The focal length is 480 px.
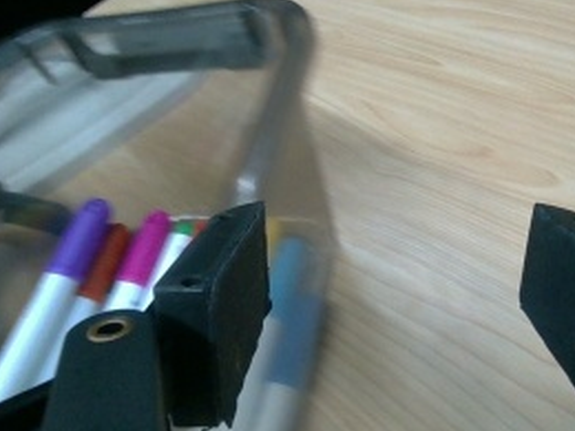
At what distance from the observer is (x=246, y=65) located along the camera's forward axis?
0.704ft

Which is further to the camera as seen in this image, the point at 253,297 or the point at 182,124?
the point at 182,124

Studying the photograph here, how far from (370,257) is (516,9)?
9.28 inches

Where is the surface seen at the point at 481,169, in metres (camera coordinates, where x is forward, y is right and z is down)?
(0.268, 0.113, -0.027)

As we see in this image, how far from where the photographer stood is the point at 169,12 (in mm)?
219

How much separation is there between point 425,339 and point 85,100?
0.21 m

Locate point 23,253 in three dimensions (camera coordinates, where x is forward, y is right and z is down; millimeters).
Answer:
(332, -168, 24)

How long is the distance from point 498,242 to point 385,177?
0.258 feet

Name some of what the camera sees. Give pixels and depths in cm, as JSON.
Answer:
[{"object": "bin", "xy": [277, 138], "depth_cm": 14.8}, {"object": "markers", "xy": [80, 275], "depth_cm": 25.3}]

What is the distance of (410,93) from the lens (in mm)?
325

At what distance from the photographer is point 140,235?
10.97 inches

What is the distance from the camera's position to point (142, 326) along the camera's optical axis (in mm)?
71

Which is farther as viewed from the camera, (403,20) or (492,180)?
(403,20)

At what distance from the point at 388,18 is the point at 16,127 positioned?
27.6 centimetres

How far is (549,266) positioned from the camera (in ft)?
0.28

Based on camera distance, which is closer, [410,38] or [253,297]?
[253,297]

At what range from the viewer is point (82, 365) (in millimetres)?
64

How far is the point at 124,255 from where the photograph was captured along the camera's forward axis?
276 mm
